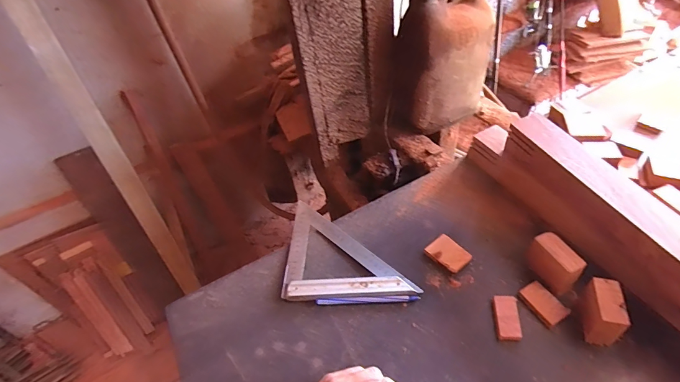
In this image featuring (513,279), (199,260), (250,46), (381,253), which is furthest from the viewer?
(199,260)

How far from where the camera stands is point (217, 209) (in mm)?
1497

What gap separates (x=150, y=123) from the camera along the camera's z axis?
118.6 centimetres

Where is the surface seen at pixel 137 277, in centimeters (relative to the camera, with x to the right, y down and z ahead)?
(-70.4, 30.5, 136.3)

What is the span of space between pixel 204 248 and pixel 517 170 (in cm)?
130.7

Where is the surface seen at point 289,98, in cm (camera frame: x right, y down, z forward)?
(-15.1, -28.1, 115.4)

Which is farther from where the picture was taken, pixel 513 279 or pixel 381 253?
pixel 381 253

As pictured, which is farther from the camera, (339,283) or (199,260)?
(199,260)

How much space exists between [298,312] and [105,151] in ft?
2.31

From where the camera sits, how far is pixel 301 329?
496mm

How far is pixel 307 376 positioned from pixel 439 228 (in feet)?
0.93

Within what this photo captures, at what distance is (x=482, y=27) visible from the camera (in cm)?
68.8

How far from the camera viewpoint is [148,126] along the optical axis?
3.926 feet

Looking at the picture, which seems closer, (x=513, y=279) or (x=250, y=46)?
(x=513, y=279)

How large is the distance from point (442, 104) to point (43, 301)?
1444mm

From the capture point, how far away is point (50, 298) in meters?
1.34

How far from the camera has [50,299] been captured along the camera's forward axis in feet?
4.41

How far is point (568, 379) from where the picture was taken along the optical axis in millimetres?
410

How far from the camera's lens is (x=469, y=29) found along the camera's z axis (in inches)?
26.45

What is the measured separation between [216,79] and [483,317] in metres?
1.09

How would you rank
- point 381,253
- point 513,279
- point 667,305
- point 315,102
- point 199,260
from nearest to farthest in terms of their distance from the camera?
point 667,305, point 513,279, point 381,253, point 315,102, point 199,260

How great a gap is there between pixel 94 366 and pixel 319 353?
118.5cm

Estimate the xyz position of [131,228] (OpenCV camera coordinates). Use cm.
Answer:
(-66.3, 12.0, 125.0)
